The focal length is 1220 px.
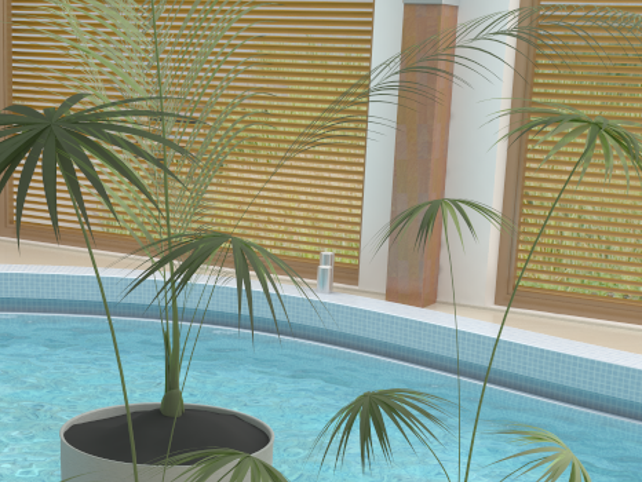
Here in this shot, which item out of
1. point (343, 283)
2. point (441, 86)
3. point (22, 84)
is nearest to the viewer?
point (441, 86)

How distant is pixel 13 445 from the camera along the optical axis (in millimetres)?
6297

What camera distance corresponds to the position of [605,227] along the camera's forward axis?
16451 mm

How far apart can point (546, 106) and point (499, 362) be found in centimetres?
237

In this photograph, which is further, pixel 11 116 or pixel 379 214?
pixel 379 214

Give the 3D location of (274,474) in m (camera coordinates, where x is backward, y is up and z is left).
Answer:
(-2.95, -0.57, 0.11)

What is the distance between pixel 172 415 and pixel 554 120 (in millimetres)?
1404

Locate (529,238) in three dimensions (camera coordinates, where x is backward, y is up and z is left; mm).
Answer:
(-16565, 14, -2783)

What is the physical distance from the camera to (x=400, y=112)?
29.8ft

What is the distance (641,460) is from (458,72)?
3598 millimetres

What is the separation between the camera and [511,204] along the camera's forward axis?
9.32m

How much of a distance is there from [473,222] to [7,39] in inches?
194

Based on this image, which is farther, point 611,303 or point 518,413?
point 611,303

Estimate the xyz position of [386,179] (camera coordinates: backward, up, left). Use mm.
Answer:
(-9531, 465, -500)

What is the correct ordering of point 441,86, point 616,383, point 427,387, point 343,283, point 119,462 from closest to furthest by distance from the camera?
point 119,462, point 616,383, point 427,387, point 441,86, point 343,283

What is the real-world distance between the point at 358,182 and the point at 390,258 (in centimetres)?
113

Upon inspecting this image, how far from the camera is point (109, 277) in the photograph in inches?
373

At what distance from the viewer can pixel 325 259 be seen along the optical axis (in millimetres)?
9507

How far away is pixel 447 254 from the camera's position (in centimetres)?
936

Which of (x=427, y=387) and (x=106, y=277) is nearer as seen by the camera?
(x=427, y=387)

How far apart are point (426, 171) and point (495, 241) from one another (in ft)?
2.59

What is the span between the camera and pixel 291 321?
9071 mm

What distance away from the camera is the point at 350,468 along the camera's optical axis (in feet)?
20.4
